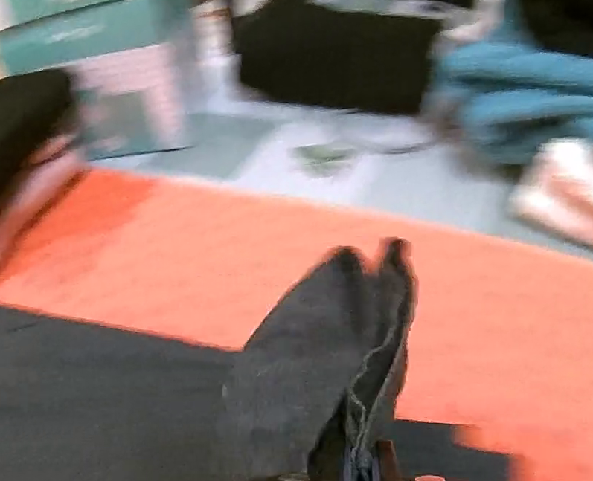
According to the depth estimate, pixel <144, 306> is 351 millimetres from the camera.
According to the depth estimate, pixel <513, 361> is 291 millimetres from the camera.
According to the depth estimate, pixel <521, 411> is 267 millimetres from the camera.
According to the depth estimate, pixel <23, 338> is 334 millimetres from the camera.
